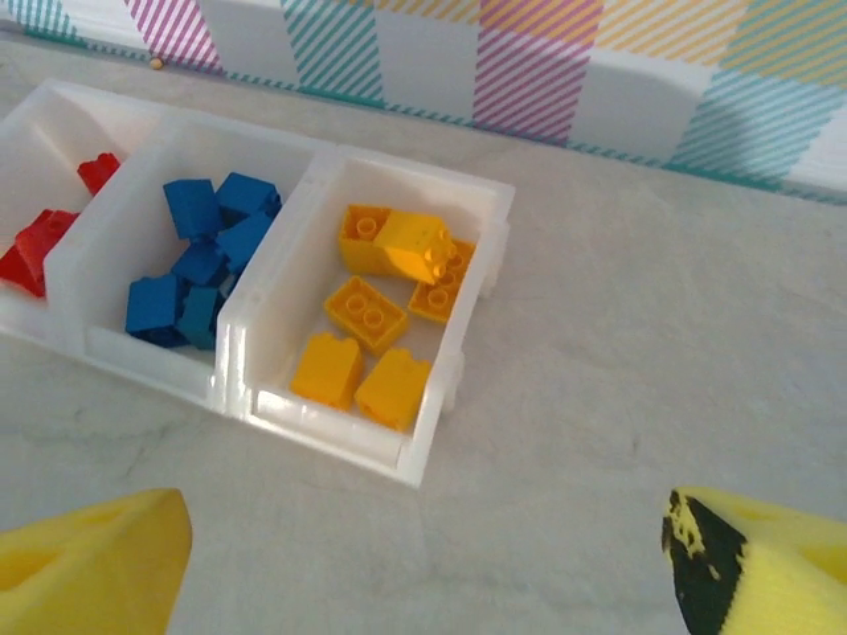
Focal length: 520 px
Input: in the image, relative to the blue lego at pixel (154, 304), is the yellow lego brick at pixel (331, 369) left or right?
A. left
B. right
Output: B
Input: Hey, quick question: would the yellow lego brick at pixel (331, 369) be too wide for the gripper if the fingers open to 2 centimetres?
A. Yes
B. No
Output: A
